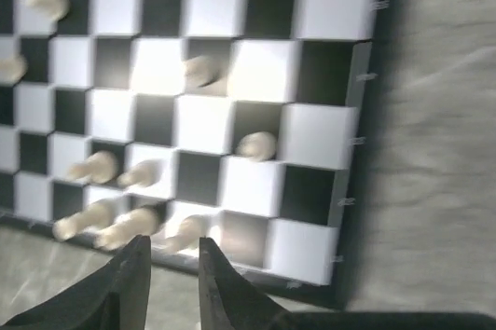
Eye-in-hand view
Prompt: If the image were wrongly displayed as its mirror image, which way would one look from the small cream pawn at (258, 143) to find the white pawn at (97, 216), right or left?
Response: right

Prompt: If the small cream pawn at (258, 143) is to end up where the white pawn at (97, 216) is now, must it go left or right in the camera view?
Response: left

